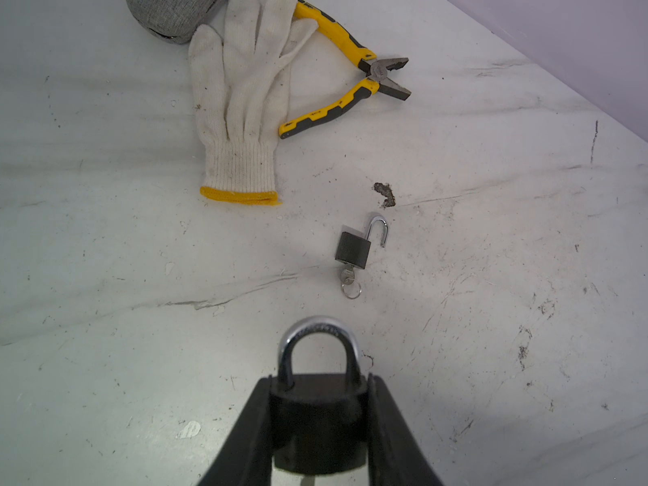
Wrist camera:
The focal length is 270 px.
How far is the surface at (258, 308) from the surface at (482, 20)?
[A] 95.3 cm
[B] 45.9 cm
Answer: [B]
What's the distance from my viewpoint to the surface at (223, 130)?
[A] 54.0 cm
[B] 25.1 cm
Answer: [B]
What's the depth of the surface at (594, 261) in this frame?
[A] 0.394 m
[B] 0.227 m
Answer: [A]
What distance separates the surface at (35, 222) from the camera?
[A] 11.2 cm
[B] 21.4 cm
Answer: [B]
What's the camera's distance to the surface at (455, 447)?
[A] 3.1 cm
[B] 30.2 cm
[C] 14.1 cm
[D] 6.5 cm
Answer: [B]
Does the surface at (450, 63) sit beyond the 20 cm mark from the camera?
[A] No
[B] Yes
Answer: [B]
